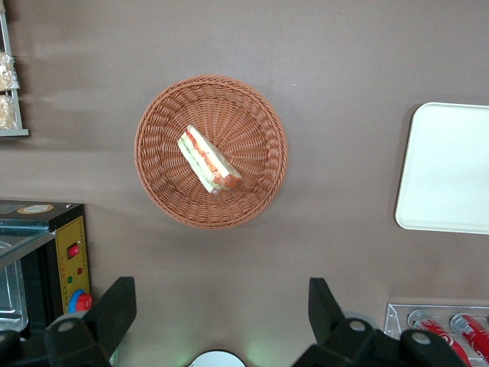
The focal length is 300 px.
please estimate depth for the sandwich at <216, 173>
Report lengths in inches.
19.9 inches
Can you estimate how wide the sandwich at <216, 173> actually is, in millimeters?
58 millimeters
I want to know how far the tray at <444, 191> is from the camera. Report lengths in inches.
24.6 inches
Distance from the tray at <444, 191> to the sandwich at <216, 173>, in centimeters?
48.6 centimeters
